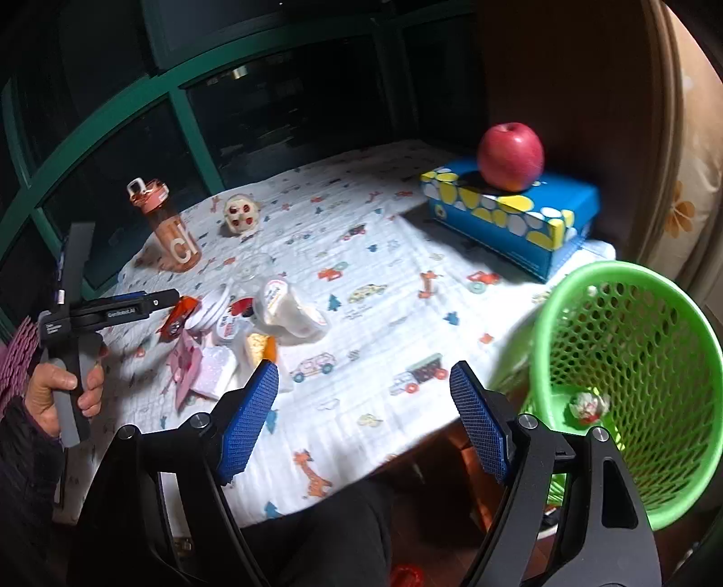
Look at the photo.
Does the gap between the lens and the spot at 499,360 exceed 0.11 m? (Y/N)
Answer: Y.
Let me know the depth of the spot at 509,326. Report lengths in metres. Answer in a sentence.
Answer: From the viewpoint of this photo, the spot at 509,326 is 0.257 m away.
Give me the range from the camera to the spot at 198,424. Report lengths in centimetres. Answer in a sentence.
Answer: The depth of the spot at 198,424 is 6.7 cm.
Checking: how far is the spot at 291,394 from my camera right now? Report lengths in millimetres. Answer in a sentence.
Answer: The spot at 291,394 is at a depth of 268 mm.
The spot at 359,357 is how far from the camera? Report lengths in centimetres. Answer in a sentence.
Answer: Relative to the camera, the spot at 359,357 sits at a depth of 28.3 cm.
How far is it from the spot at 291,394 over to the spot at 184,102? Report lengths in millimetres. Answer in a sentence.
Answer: A string stretched from the spot at 291,394 to the spot at 184,102 would measure 757 mm.
